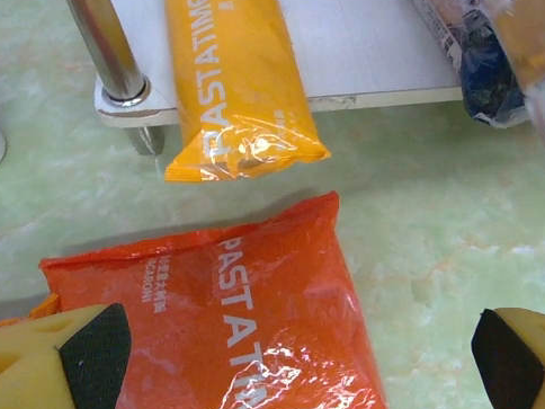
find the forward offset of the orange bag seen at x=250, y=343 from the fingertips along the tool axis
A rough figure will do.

8 centimeters

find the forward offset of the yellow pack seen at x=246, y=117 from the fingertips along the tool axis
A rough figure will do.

15 centimeters

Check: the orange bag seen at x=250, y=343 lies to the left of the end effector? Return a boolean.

True

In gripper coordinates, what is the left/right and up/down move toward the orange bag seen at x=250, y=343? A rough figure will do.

Left 3 centimeters, down 11 centimeters

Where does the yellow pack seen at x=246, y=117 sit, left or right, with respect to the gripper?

Left

